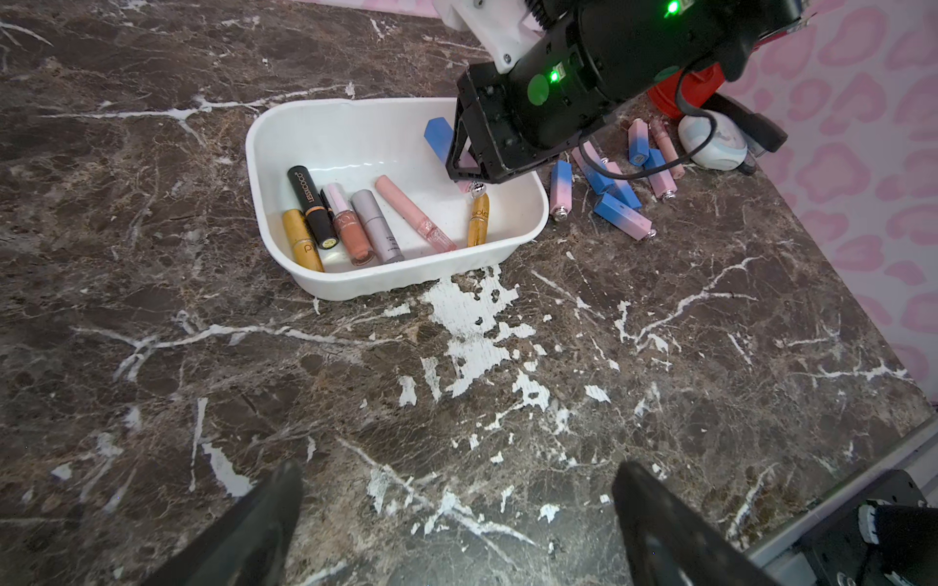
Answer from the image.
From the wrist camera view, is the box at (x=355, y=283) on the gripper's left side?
yes
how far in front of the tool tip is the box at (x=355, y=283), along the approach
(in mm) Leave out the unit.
157
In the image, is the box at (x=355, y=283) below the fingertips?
no
